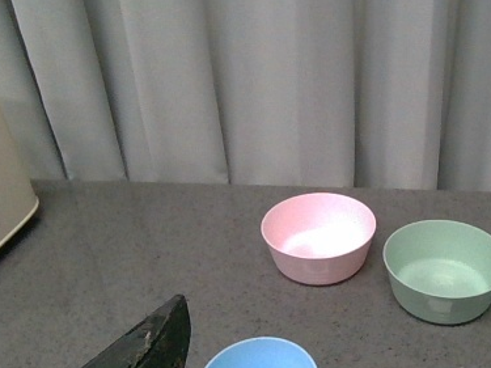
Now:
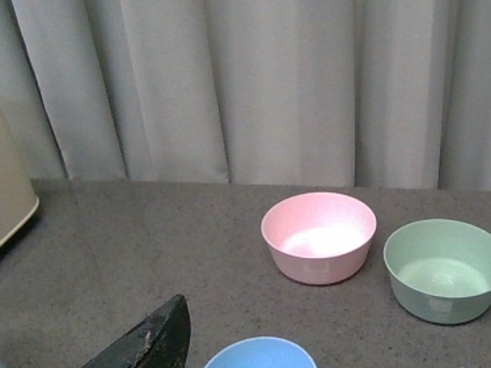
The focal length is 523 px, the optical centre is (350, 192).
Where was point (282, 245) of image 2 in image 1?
[281, 246]
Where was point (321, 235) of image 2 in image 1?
[321, 235]
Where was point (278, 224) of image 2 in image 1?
[277, 225]
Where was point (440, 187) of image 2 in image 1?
[439, 188]
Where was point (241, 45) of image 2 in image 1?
[241, 46]
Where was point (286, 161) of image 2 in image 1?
[285, 162]
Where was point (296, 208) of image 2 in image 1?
[296, 209]
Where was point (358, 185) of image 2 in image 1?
[357, 185]
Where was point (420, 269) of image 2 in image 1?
[420, 269]
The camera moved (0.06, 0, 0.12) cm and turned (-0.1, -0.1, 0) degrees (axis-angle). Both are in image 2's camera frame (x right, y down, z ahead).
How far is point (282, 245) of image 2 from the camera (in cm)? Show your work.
Same point in image 1: (281, 246)
Lens distortion: small
Without the rotation = (281, 246) rotated by (0.1, 0.1, 0) degrees = (282, 245)
Shift in x = 282 - 282 = 0 px, too small to triangulate
Estimated depth ≈ 56.9 cm
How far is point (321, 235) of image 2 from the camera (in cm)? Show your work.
Same point in image 1: (321, 235)
Lens distortion: small
Without the rotation = (321, 235) rotated by (0.1, 0.1, 0) degrees = (322, 234)
Shift in x = 322 - 321 = 1 px, too small to triangulate
Estimated depth ≈ 59.7 cm
